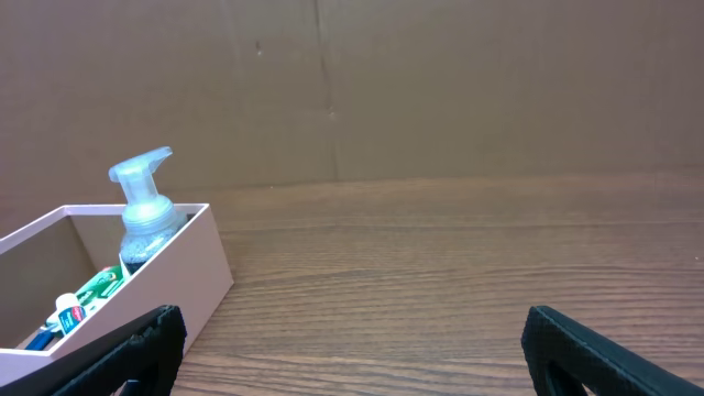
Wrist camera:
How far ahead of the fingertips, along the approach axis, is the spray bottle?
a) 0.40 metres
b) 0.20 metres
b) 0.20 metres
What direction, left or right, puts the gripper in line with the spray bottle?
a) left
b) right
a) left
